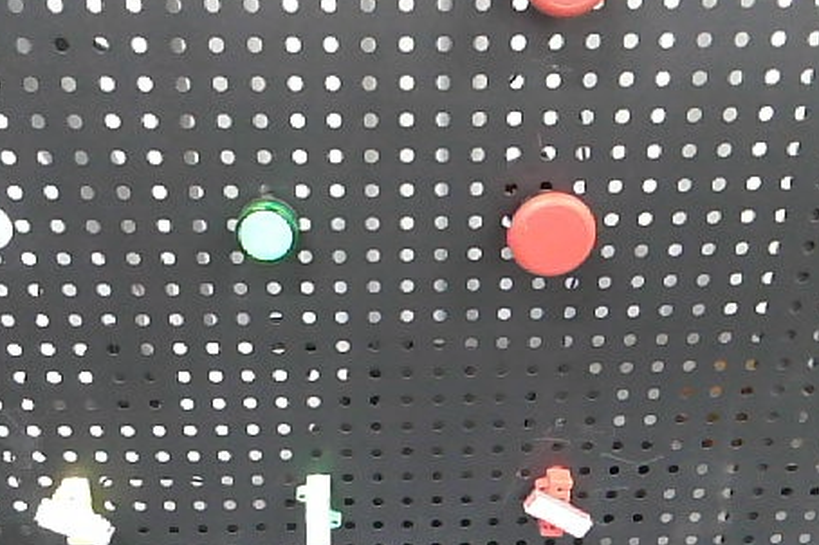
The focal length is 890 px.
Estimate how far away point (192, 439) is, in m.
0.454
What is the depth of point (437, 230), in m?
0.410
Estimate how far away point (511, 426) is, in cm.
45.8
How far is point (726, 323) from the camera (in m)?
0.440
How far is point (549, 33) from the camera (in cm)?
37.4
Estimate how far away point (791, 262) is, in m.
0.428
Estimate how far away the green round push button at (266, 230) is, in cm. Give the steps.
True span ≈ 2.8 cm
Opposite edges: (244, 208), (289, 253)
Span in the image = √((289 − 244)² + (253 − 208)²) = 64 px
Depth = focal length × true span / span in the image = 890 × 2.8 / 64 = 38.9 cm
